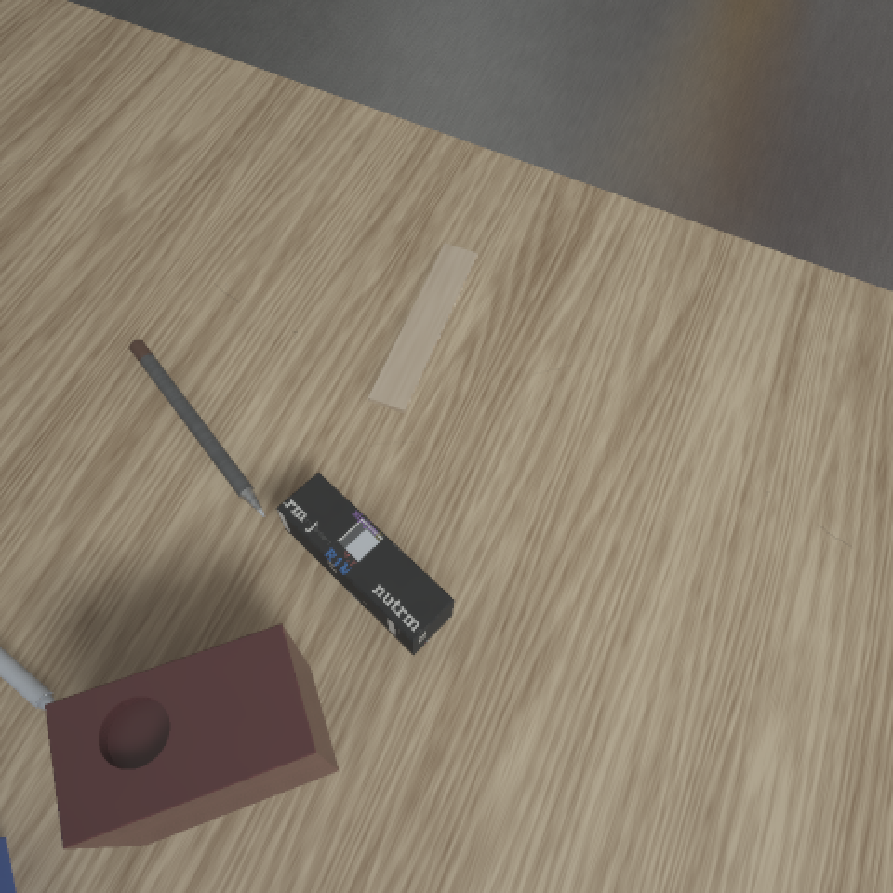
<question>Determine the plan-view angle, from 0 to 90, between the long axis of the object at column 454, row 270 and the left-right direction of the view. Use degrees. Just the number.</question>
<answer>69</answer>
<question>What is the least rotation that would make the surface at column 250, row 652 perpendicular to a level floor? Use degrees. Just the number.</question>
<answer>90</answer>
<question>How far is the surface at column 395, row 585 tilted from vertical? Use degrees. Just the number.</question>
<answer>90</answer>
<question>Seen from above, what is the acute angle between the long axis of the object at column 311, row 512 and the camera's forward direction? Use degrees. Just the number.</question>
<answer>50</answer>
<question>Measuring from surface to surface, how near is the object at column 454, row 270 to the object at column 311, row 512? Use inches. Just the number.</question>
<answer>2.2</answer>
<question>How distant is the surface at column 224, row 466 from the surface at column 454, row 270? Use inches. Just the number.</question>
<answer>6.5</answer>
